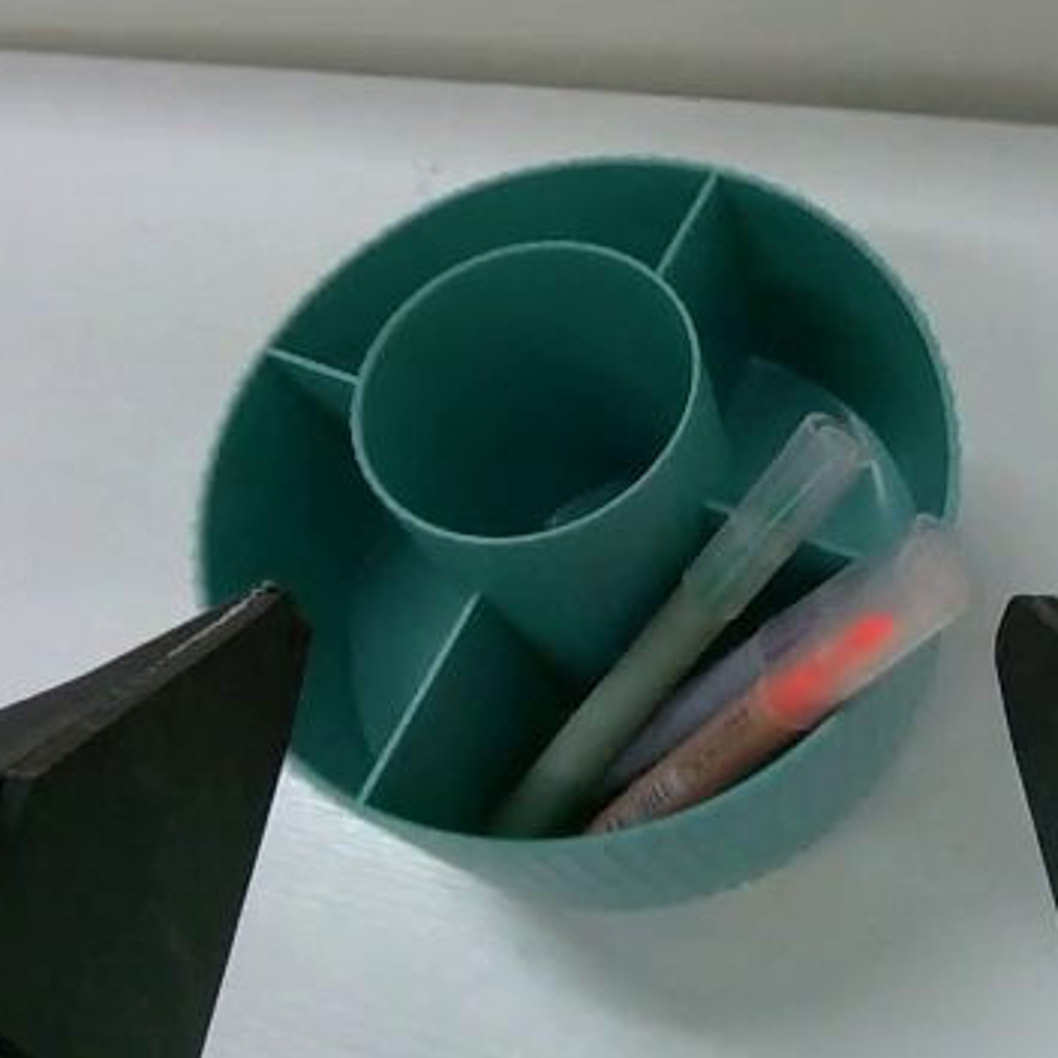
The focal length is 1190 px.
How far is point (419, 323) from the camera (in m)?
0.221
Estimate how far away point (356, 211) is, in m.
0.404
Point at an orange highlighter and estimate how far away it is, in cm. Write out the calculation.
Pixel: (888, 602)
Edges: (593, 823), (956, 551)
Size in pixels = √((956 − 593)² + (823 − 551)²) = 454 px
Real size ≈ 7.8 cm
Distance = focal length × real size ÷ size in pixels = 1190 × 7.8 ÷ 454 = 20.4 cm
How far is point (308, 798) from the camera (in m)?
0.303
